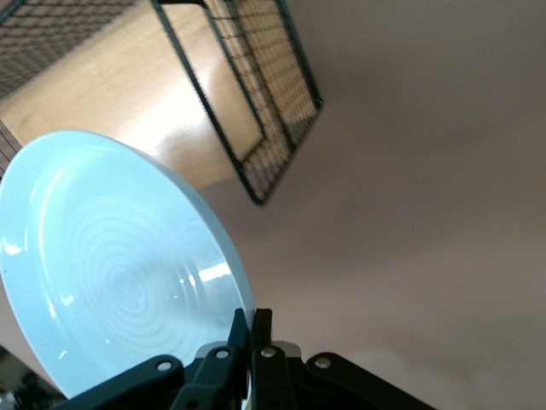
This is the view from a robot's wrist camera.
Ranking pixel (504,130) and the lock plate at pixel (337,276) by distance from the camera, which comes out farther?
not found
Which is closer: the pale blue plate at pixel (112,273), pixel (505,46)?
pale blue plate at pixel (112,273)
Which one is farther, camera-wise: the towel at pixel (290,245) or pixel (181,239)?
towel not visible
